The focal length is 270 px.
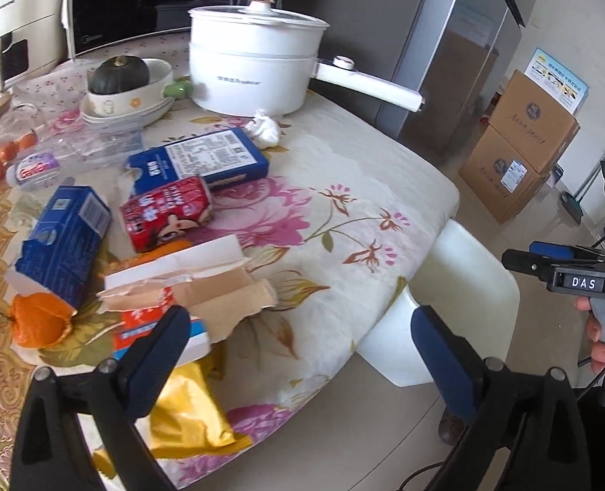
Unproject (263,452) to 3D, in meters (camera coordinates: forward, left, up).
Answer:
(0.377, 0.069, -0.377)

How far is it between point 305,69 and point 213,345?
0.401 meters

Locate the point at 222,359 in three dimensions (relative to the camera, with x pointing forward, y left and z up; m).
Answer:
(0.191, 0.062, -0.090)

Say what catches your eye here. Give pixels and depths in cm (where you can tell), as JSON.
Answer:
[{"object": "white electric pot", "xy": [254, 72], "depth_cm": 32.0}, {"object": "orange peel", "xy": [38, 325]}, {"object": "red can", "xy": [167, 214], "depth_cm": 21.0}, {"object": "squash", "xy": [122, 77], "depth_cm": 26.4}, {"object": "floral tablecloth", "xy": [346, 203], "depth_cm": 32.5}, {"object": "microwave", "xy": [145, 3]}]

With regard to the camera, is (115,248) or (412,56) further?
(412,56)

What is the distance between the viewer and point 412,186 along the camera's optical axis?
380 mm

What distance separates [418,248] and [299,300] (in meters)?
0.162

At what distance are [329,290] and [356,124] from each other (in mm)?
361

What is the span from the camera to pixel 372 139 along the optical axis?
445mm

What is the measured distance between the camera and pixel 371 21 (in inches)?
17.62

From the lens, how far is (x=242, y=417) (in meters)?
0.167

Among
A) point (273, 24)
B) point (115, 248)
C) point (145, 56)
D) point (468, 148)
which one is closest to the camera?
point (115, 248)

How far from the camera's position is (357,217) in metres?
0.313

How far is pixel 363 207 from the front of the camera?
0.324 meters

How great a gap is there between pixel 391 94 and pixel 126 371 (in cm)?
49.8

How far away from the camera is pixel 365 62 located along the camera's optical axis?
523 millimetres

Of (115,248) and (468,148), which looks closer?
(115,248)

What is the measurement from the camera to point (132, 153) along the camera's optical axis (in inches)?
10.83
